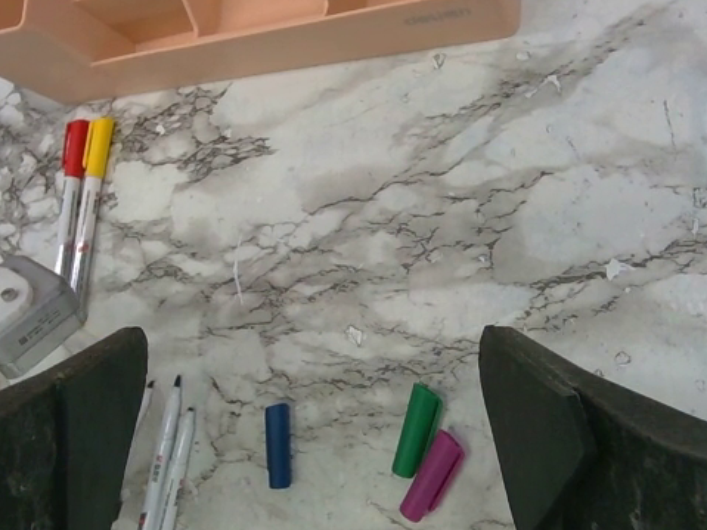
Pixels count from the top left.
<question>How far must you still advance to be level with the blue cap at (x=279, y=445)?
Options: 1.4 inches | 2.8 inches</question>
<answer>1.4 inches</answer>
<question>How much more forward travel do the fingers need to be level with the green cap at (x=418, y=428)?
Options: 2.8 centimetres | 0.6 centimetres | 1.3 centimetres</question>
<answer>2.8 centimetres</answer>
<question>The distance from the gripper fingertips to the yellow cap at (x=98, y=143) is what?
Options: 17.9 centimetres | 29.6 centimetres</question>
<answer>29.6 centimetres</answer>
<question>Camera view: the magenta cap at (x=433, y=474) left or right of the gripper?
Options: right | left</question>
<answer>right</answer>
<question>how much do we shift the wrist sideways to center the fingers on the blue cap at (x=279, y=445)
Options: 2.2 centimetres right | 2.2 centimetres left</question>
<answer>2.2 centimetres left</answer>
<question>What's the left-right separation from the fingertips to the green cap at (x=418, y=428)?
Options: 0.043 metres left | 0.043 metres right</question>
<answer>0.043 metres right</answer>
